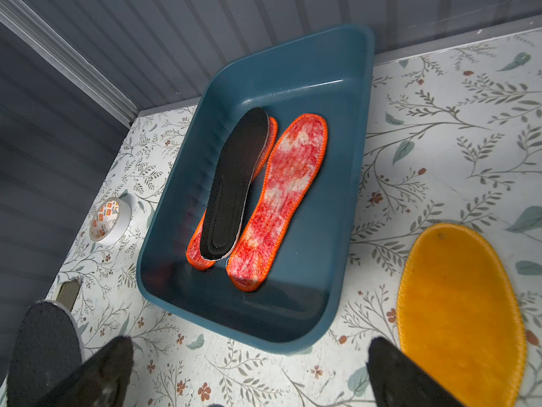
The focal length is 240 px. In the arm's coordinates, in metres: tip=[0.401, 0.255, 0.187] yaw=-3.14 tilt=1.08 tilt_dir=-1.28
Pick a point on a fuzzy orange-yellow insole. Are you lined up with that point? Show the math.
Fuzzy orange-yellow insole: pixel (460, 325)
Spot straight below the gripper: (338, 362)
Offset right in the image ≈ 0.099 m
Offset up in the image ≈ 0.023 m
Image right, in the arm's axes = (cos(yaw), sin(yaw)) = (cos(-3.14), sin(-3.14)) = (-1.000, -0.002)
Image up, in the arm's axes = (-sin(yaw), cos(yaw)) = (0.002, -1.000)
Move = offset right * image right + offset up * image up = 0.099 * (-1.000, -0.002) + 0.023 * (0.002, -1.000) = (-0.099, -0.023) m
New position = tip + move = (0.401, 0.255) + (-0.099, -0.023) = (0.302, 0.232) m
Length of the move = sqrt((-0.099)^2 + (-0.023)^2) = 0.102 m
Lined up (within 0.02 m)? 0.102 >= 0.02, so no
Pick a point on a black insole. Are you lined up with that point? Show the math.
Black insole: pixel (244, 145)
Spot straight below the gripper: (338, 362)
Offset right in the image ≈ -0.087 m
Offset up in the image ≈ 0.264 m
Image right, in the arm's axes = (cos(yaw), sin(yaw)) = (cos(-3.14), sin(-3.14)) = (-1.000, -0.002)
Image up, in the arm's axes = (-sin(yaw), cos(yaw)) = (0.002, -1.000)
Move = offset right * image right + offset up * image up = -0.087 * (-1.000, -0.002) + 0.264 * (0.002, -1.000) = (0.088, -0.264) m
New position = tip + move = (0.401, 0.255) + (0.088, -0.264) = (0.489, -0.009) m
Length of the move = sqrt(0.088^2 + (-0.264)^2) = 0.278 m
Lined up (within 0.02 m)? 0.278 >= 0.02, so no
